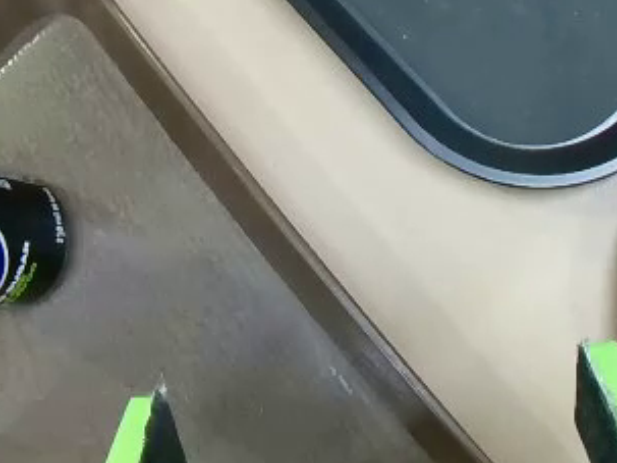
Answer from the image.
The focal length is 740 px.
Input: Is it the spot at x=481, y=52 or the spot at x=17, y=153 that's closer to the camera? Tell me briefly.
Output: Looks like the spot at x=481, y=52.
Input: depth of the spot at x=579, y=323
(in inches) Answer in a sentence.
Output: The spot at x=579, y=323 sits about 9.1 inches away.
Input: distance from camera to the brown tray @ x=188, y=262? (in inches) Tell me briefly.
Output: Depth: 10.1 inches.
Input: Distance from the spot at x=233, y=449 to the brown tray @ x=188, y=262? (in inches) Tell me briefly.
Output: Somewhere around 2.7 inches.
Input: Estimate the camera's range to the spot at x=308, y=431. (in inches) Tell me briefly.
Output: 9.7 inches or so.
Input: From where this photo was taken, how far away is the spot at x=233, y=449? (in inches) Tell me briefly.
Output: 9.9 inches or so.
